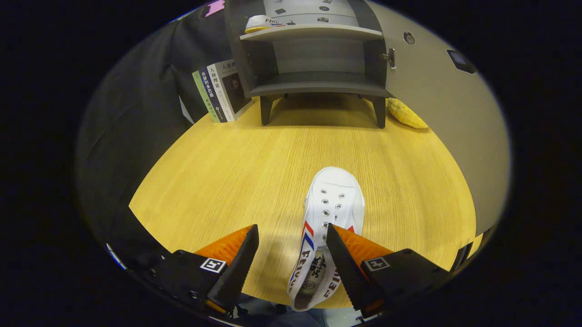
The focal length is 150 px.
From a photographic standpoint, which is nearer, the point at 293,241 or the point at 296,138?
the point at 293,241

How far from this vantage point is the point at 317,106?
40.8cm

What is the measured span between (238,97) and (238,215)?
401 millimetres

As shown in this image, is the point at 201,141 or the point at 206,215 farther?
the point at 201,141

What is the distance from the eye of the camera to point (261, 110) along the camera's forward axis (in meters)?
0.345

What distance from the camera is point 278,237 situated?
189 millimetres

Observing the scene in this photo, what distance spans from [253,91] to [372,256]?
0.374 metres

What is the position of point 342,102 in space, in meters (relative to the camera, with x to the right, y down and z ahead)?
(0.149, -0.245, 0.417)

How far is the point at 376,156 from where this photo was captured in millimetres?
256

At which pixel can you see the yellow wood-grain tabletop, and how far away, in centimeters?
[227,182], 26.4 centimeters

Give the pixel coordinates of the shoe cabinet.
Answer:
(313, 59)

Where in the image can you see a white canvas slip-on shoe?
(328, 218)

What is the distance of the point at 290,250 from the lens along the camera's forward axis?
0.571 feet

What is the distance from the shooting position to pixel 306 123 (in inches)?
13.91

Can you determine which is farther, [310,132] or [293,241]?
[310,132]

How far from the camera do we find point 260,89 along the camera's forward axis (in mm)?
287

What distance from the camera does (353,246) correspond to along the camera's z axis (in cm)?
9.8

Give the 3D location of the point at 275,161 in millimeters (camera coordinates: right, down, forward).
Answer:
(-38, -17, 282)

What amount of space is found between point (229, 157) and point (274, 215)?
190 millimetres

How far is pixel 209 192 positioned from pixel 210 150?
151 millimetres
